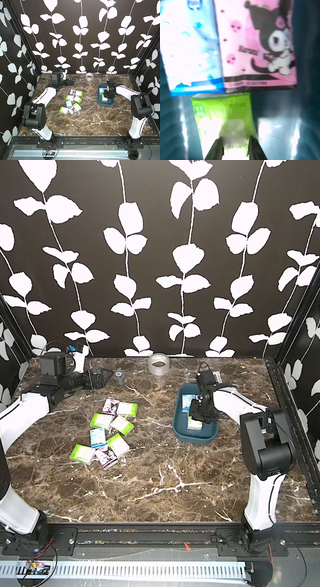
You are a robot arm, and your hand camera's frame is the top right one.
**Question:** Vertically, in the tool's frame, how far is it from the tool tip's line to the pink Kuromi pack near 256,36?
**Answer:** up: 8.0 cm

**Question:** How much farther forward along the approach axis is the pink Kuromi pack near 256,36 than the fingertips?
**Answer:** 1.3 cm

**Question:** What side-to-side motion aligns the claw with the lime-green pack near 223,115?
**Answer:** left: 1.0 cm

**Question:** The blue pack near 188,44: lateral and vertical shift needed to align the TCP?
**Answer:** left: 3.7 cm, up: 7.3 cm

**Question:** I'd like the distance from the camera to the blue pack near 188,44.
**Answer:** 8.5 cm

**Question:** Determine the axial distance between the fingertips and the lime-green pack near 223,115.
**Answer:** 0.5 cm

